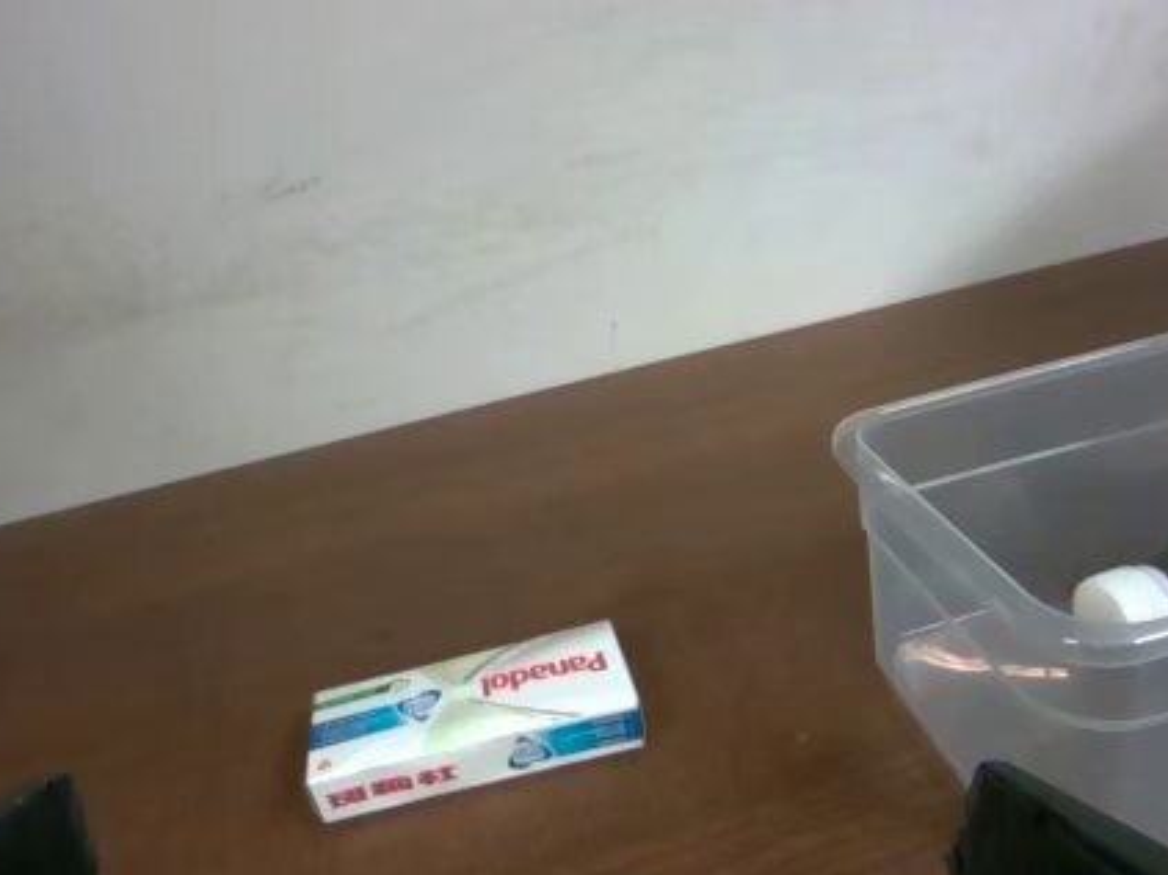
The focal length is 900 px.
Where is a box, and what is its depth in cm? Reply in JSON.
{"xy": [509, 713], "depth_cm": 32.6}
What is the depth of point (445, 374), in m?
0.63
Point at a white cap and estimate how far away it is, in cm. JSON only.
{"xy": [1127, 594], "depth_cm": 28.5}
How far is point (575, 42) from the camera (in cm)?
54.3
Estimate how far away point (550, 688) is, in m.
0.33
